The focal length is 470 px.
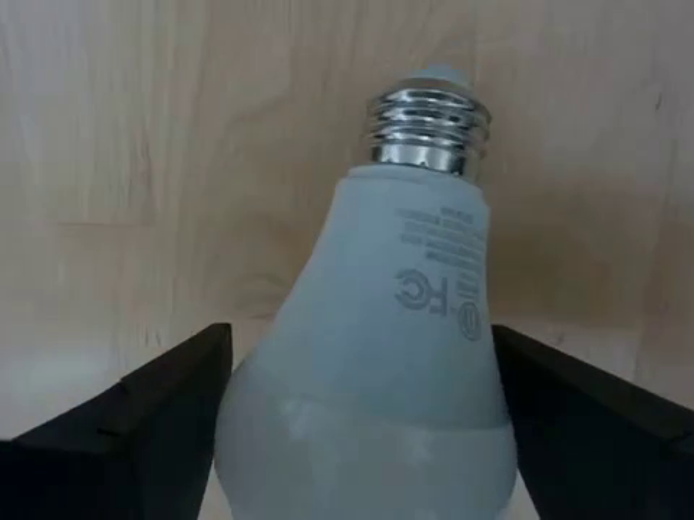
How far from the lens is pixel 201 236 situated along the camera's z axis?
0.421 ft

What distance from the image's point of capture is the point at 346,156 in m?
0.117

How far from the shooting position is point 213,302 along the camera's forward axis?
133mm

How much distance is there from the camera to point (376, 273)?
0.079 metres

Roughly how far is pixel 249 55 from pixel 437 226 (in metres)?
0.068

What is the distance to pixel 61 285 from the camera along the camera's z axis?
141 millimetres

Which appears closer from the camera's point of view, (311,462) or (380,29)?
(311,462)

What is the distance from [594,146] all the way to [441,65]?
3.8 centimetres

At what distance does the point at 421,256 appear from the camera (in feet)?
0.265

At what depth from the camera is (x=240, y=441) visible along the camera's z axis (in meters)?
0.077

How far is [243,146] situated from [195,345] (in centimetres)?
5.6

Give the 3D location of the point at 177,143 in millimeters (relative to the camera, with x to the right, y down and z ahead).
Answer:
(-46, -31, 123)

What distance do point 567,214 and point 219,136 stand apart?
8.8 centimetres

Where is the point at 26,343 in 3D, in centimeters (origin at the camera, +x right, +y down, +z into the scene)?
(-10.7, 2.8, 14.9)

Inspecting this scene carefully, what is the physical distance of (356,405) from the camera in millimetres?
71

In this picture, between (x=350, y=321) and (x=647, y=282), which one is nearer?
(x=350, y=321)

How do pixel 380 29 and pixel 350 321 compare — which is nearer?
pixel 350 321
